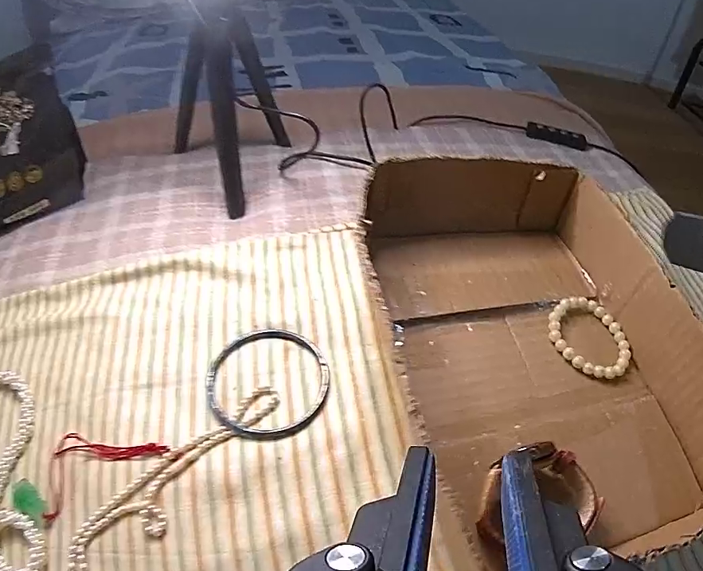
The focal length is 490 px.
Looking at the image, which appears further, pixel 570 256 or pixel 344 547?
pixel 570 256

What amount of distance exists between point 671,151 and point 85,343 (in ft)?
5.28

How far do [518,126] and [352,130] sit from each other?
0.611 feet

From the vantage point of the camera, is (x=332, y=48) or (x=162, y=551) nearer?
(x=162, y=551)

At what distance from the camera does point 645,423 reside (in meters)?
0.24

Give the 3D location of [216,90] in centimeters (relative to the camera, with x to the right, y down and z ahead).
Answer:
(-10.9, -14.9, 34.8)

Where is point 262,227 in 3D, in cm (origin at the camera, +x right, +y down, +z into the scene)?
(-6.8, -4.4, 36.7)

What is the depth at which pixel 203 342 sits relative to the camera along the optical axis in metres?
0.29

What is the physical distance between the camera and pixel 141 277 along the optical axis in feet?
1.06

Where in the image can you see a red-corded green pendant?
[29, 499]

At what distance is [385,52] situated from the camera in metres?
0.71

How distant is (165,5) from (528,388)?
107.5cm

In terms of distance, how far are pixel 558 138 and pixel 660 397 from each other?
336 mm

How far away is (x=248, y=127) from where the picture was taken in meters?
0.48

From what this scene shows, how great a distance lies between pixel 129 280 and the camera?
322 mm

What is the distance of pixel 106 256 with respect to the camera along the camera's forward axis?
343mm

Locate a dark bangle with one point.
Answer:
(271,387)

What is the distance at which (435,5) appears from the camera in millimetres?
1016
